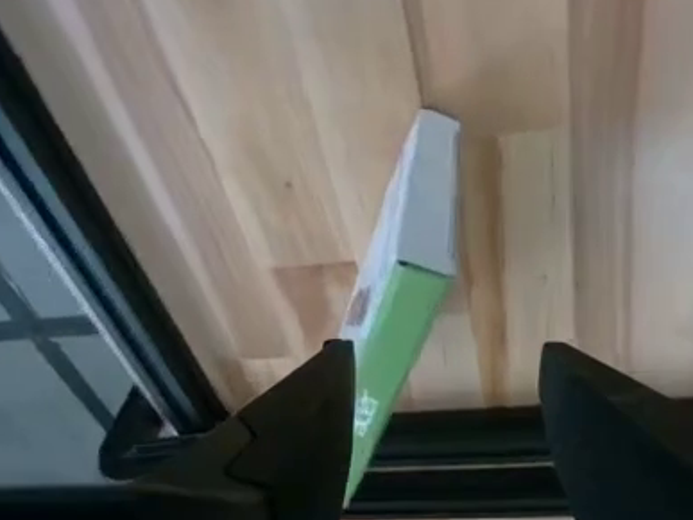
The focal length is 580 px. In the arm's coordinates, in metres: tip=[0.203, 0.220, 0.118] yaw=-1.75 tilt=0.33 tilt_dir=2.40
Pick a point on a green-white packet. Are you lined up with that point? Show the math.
Green-white packet: at (405, 269)
Spot straight below the gripper: (467, 259)
Gap right in the image ≈ -0.014 m
Gap up in the image ≈ 0.002 m
Image right, in the arm's axes = (cos(yaw), sin(yaw)) = (cos(-1.75), sin(-1.75)) = (-0.178, -0.984)
Image up, in the arm's axes = (-sin(yaw), cos(yaw)) = (0.984, -0.178)
Move = gap right * image right + gap up * image up = -0.014 * (-0.178, -0.984) + 0.002 * (0.984, -0.178) = (0.004, 0.013) m
New position = tip + move = (0.203, 0.220) + (0.004, 0.013) = (0.207, 0.233) m
Length of the move = sqrt(0.004^2 + 0.013^2) = 0.014 m
Lined up (within 0.02 m)? 0.014 < 0.02, so yes
